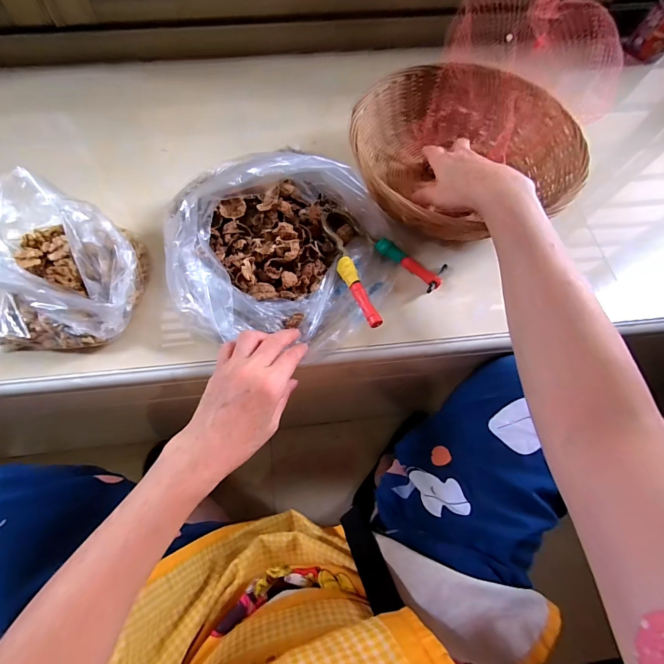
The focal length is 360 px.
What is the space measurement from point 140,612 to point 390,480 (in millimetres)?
311

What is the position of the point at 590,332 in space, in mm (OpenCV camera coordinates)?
(192, 0, 288)

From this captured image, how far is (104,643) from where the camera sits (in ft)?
0.775

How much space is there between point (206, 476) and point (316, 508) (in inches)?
23.74

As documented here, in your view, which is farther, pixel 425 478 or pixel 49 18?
pixel 49 18

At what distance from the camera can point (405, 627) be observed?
0.250 metres

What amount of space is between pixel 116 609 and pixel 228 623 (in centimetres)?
16.3

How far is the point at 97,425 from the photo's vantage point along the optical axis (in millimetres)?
867

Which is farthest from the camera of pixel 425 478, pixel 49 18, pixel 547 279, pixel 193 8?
pixel 193 8

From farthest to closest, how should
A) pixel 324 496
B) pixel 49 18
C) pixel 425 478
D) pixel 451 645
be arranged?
pixel 324 496 > pixel 49 18 > pixel 425 478 > pixel 451 645

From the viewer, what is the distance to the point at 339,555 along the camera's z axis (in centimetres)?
41.1

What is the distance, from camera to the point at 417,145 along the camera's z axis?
20.67 inches

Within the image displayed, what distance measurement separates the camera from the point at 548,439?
0.305m

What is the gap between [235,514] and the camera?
0.731m

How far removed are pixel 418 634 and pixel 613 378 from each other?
221 millimetres

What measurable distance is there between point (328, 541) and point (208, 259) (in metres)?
0.366

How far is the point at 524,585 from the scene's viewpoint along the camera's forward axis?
372 millimetres

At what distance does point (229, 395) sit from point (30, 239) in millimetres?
297

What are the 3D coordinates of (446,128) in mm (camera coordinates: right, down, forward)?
(162, -296, 531)

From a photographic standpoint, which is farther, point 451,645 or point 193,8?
point 193,8

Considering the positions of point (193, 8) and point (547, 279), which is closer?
point (547, 279)

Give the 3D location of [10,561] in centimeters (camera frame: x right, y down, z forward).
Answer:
(-29.2, 20.8, 29.8)

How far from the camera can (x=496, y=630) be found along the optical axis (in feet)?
1.107
